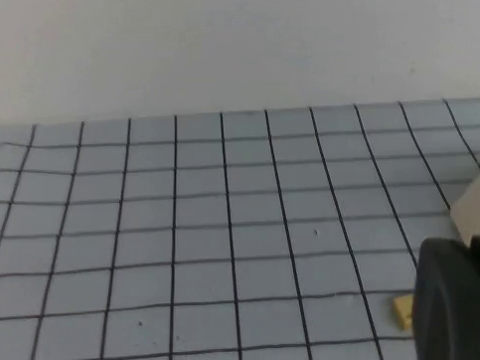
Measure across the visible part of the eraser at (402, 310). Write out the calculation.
True size ≈ 2.5 cm
Edge pixels: (402, 295), (402, 330)
Size in pixels = 330 − 295 = 35 px
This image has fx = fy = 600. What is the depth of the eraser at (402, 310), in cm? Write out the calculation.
Depth = focal length × true size / size in pixels = 600 × 2.5 / 35 = 42.9 cm
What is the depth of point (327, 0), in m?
0.59
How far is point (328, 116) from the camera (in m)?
0.66
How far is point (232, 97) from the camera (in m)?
0.66
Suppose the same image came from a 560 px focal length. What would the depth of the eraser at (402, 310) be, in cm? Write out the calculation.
Depth = focal length × true size / size in pixels = 560 × 2.5 / 35 = 40.0 cm
